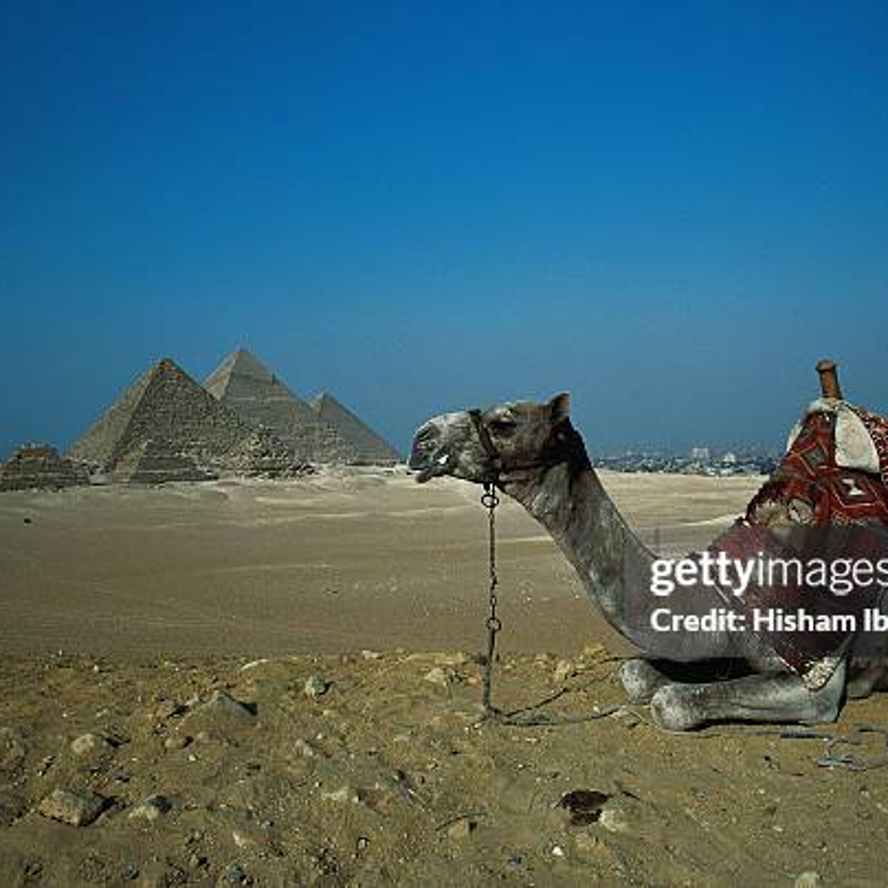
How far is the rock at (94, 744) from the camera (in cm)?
392.8
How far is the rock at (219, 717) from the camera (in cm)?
435.5
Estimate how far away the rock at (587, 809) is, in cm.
350.8
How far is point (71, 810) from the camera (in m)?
3.29
